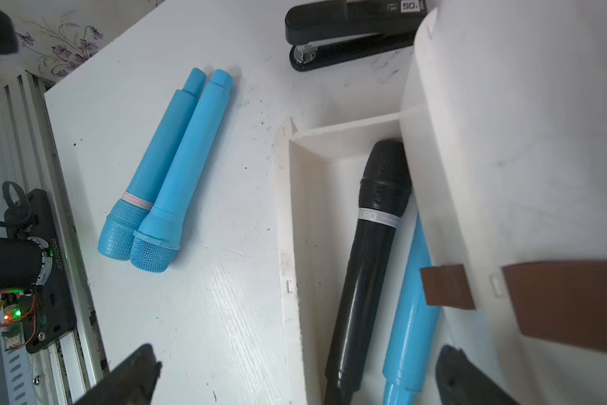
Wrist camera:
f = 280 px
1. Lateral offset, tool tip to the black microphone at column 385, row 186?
3.1 in right.
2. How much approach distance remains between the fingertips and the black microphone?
6.1 in.
